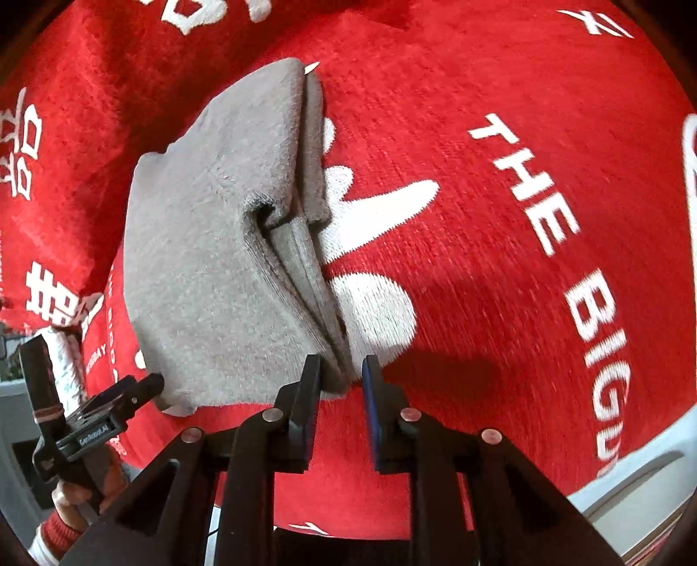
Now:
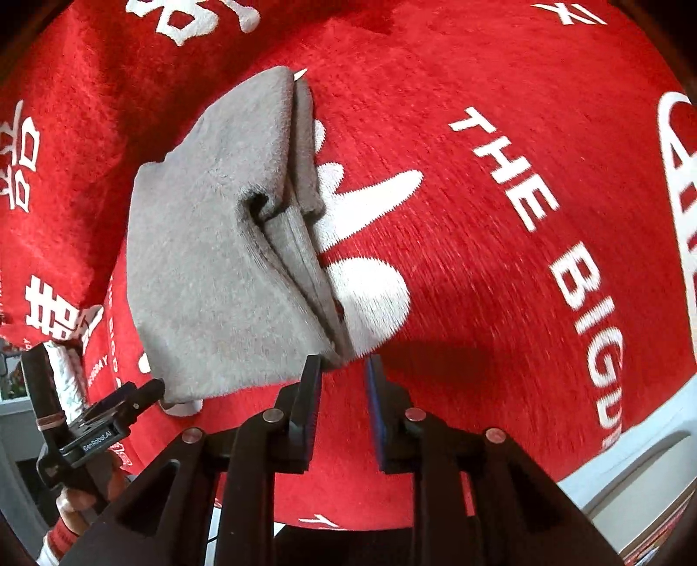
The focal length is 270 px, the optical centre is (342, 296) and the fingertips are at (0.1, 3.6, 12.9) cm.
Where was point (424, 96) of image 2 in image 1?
[442, 98]
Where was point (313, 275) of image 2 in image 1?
[318, 293]
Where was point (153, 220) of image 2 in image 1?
[152, 216]
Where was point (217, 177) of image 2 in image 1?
[218, 178]
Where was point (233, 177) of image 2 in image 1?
[235, 180]
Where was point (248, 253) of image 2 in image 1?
[257, 270]
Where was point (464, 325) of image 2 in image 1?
[472, 353]
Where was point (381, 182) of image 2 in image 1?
[392, 191]
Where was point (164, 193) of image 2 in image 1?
[164, 188]
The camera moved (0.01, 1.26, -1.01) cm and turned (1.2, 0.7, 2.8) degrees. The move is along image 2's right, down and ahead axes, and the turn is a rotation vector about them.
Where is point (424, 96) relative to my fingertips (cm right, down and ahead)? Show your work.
In image 1: (442, 98)
Lens distortion: too large to triangulate
Depth: about 15.7 cm
Right of the camera: about 6.2 cm
Down from the camera: about -15.3 cm
From the fingertips = (right, down, depth) - fingertips = (6.2, -15.3, 15.7) - (0.1, 3.6, 12.9) = (6.1, -18.9, 2.8) cm
Between the fingers? no
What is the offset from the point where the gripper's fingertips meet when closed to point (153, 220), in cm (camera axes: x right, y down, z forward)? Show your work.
In image 1: (152, 216)
Lens distortion: too large to triangulate
Depth: about 19.8 cm
Right of the camera: about -17.5 cm
Down from the camera: about -7.0 cm
From the fingertips = (right, down, depth) - fingertips = (-17.5, -7.0, 19.8) - (0.1, 3.6, 12.9) = (-17.6, -10.6, 6.9) cm
Between the fingers? no
